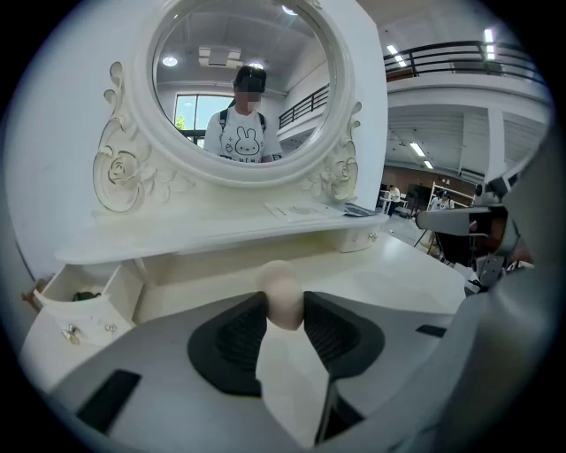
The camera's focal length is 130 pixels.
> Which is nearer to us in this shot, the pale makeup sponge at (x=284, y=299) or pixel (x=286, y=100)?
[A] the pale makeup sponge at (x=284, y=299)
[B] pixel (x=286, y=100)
A
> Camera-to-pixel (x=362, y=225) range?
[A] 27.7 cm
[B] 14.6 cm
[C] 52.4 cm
A
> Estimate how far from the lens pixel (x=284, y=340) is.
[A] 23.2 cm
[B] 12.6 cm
B
